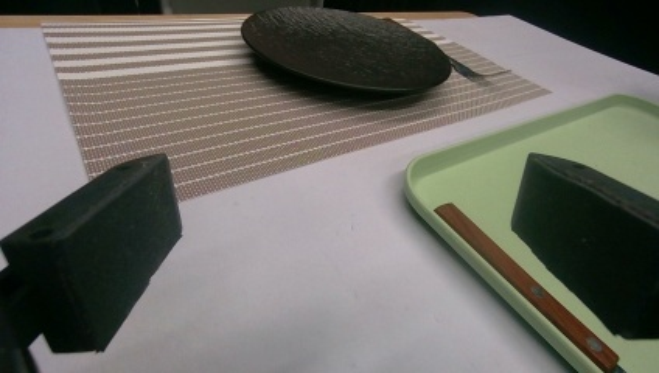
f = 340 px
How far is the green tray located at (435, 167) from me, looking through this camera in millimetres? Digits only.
229
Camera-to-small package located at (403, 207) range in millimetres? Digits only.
no small package in this image
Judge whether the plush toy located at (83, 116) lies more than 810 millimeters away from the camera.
no plush toy in this image
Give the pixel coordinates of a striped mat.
(233, 117)
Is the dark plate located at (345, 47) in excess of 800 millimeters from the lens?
no
